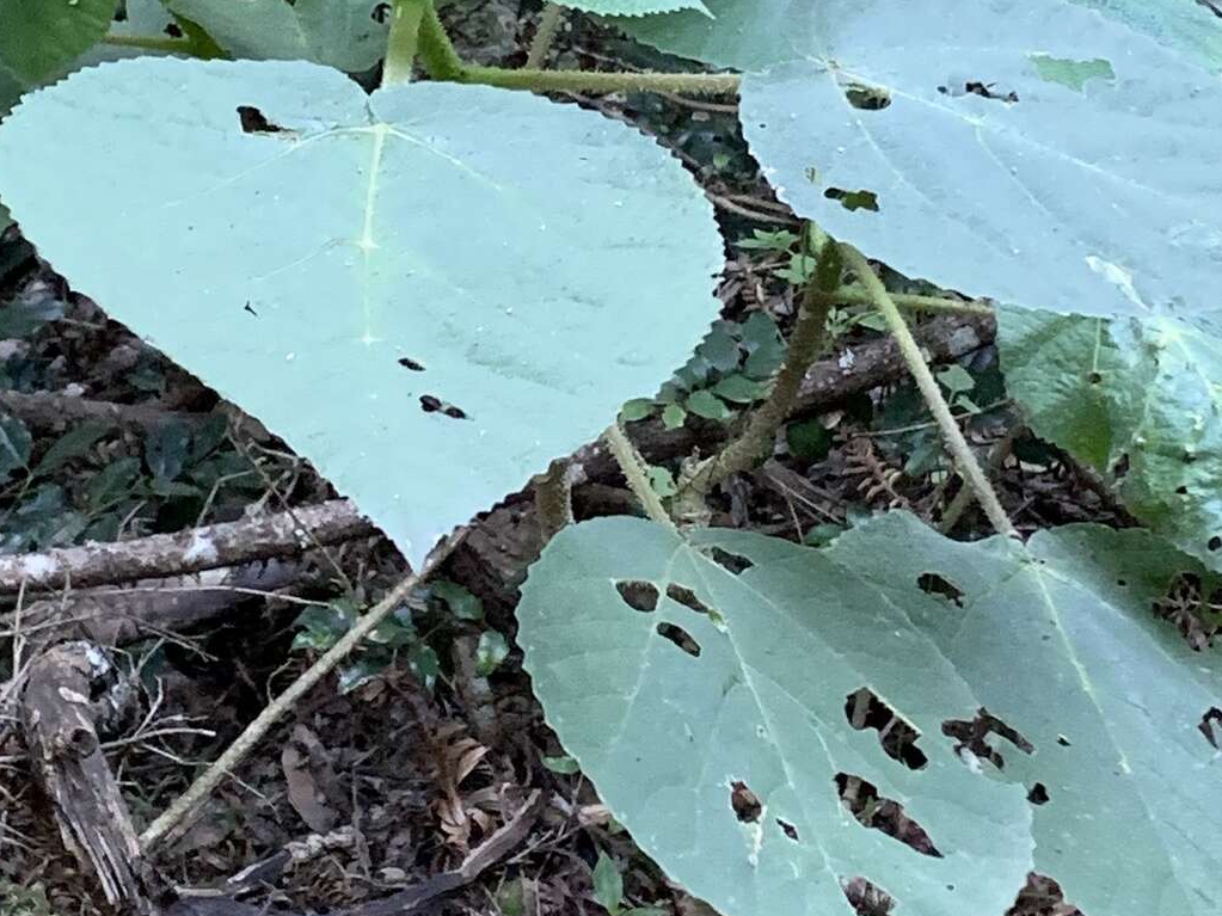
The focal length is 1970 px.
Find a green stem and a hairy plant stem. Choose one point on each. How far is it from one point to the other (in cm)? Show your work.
Green stem: at (931, 394), depth ≈ 86.8 cm
Hairy plant stem: at (600, 79), depth ≈ 78.2 cm
Difference across the image ≈ 19.6 cm
Depth difference = 86.8 − 78.2 = 8.6 cm
Straight-line distance = √(difference across the image² + depth difference²) = √(19.6² + 8.6²) = 21.4 cm
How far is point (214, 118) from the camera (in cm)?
65.9
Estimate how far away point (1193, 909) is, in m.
0.733
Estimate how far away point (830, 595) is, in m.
0.784
